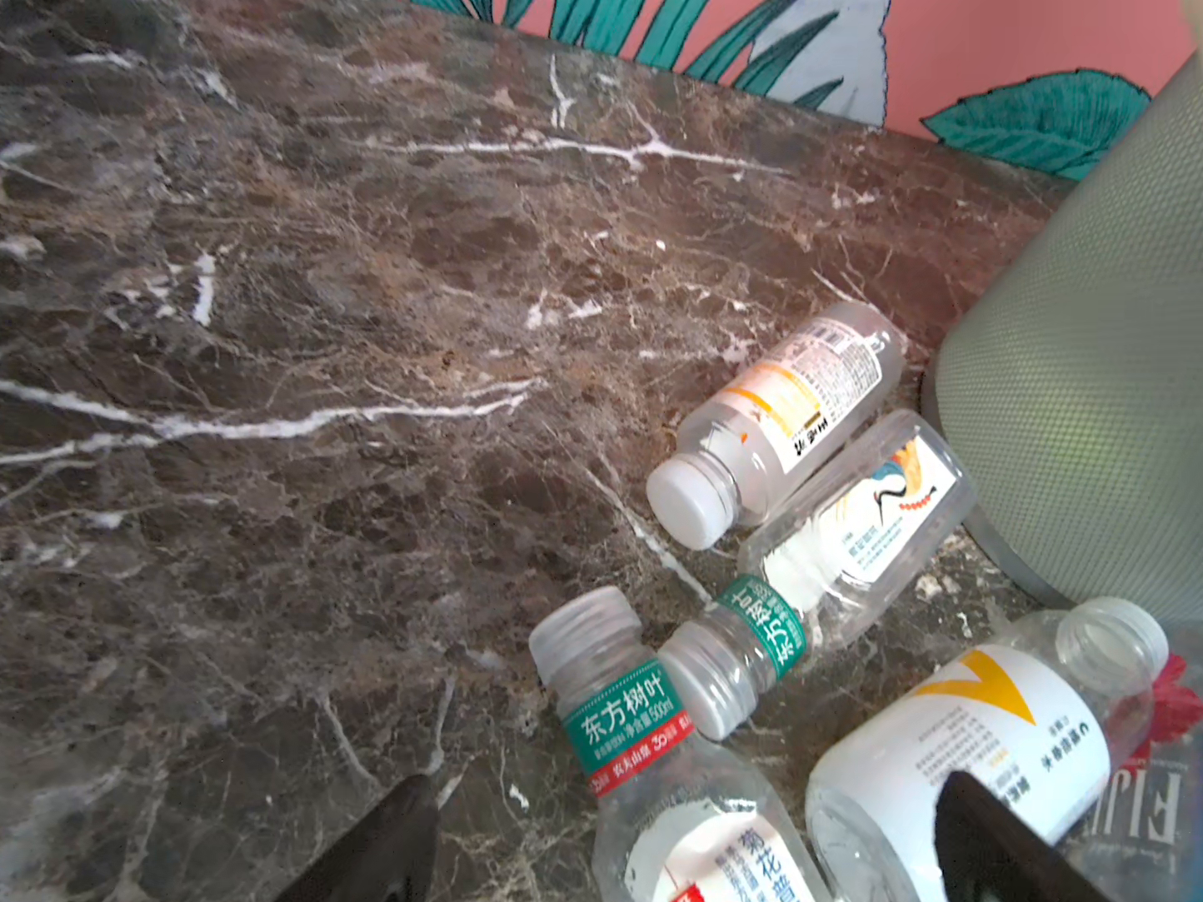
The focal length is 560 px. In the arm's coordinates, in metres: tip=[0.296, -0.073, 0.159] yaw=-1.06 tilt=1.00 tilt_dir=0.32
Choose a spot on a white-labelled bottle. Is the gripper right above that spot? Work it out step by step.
White-labelled bottle: pixel (778, 421)
Going straight down, the gripper lands at: (573, 814)
Offset right in the image: about 0.069 m
Offset up in the image: about 0.140 m
Image right, in the arm's axes = (cos(yaw), sin(yaw)) = (cos(-1.06), sin(-1.06)) = (0.489, -0.872)
Image up, in the arm's axes = (-sin(yaw), cos(yaw)) = (0.872, 0.489)
Move = offset right * image right + offset up * image up = 0.069 * (0.489, -0.872) + 0.140 * (0.872, 0.489) = (0.156, 0.008) m
Goal = tip + move = (0.296, -0.073) + (0.156, 0.008) = (0.452, -0.065) m
Distance to move = sqrt(0.156^2 + 0.008^2) = 0.156 m
Lined up (within 0.02 m)? 0.156 >= 0.02, so no
